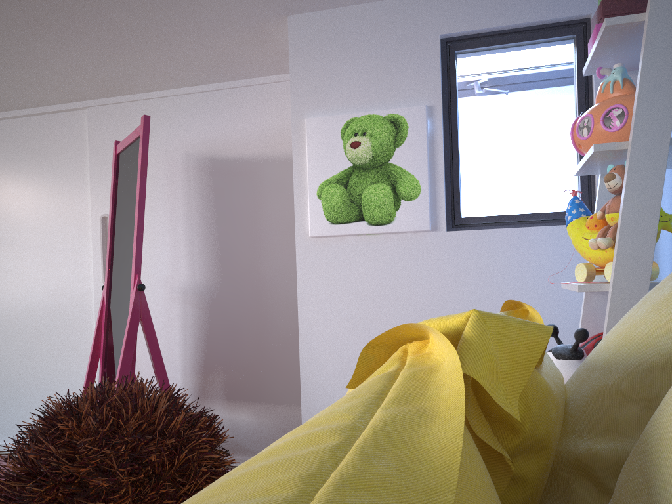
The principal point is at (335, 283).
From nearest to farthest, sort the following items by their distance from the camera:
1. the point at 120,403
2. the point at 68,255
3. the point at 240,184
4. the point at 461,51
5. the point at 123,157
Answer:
the point at 120,403
the point at 461,51
the point at 123,157
the point at 240,184
the point at 68,255

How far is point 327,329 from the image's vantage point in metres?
2.17

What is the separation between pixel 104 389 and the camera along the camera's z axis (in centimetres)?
45

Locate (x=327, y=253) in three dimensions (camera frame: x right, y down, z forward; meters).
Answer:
(-0.03, -0.11, 2.16)

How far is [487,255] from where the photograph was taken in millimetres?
2013

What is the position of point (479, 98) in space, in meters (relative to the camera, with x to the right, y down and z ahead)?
(0.51, -0.66, 2.07)

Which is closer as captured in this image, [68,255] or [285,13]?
[285,13]

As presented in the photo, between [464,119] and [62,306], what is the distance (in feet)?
7.07

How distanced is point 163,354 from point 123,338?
0.53 meters

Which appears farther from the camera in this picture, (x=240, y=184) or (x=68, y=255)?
(x=68, y=255)

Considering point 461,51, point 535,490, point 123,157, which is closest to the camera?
point 535,490

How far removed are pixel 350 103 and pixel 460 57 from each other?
16.6 inches

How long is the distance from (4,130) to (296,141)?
1800mm

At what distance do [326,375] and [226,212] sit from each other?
96 cm

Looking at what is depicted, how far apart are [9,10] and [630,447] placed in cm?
256

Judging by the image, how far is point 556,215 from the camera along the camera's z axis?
6.51ft

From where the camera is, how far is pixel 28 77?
265cm

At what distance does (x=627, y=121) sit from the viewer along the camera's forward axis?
1.33 metres

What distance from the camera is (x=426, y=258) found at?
2067 millimetres

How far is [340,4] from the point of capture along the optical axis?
2117mm

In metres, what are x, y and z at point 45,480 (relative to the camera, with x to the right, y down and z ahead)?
(-0.19, 0.13, 0.38)

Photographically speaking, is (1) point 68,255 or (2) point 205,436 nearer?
(2) point 205,436

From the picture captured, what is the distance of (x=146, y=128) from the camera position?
7.12 feet
